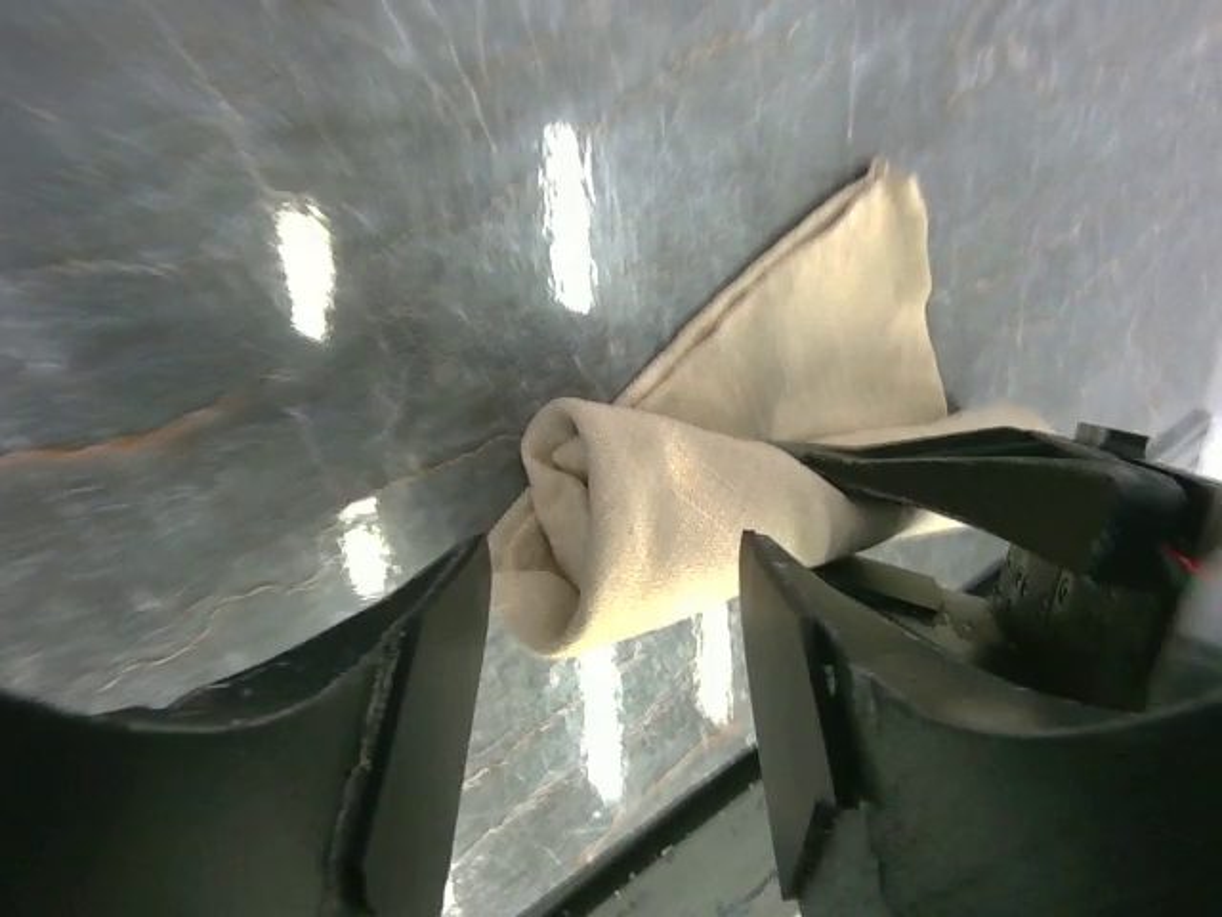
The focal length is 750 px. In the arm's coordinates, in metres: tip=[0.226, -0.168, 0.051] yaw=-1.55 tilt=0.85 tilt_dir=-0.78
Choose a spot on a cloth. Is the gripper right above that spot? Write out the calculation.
Cloth: at (812, 352)
Going straight down, the gripper lands at: (498, 491)
Offset right in the image ~ 0.117 m
Offset up in the image ~ 0.020 m
Image right, in the arm's axes = (cos(yaw), sin(yaw)) = (cos(-1.55), sin(-1.55)) = (0.021, -1.000)
Image up, in the arm's axes = (-sin(yaw), cos(yaw)) = (1.000, 0.021)
Move = offset right * image right + offset up * image up = 0.117 * (0.021, -1.000) + 0.020 * (1.000, 0.021) = (0.022, -0.117) m
Goal = tip + move = (0.226, -0.168) + (0.022, -0.117) = (0.248, -0.285) m
Distance to move = sqrt(0.022**2 + (-0.117)**2) = 0.119 m
Lined up (within 0.02 m)? 0.119 >= 0.02, so no
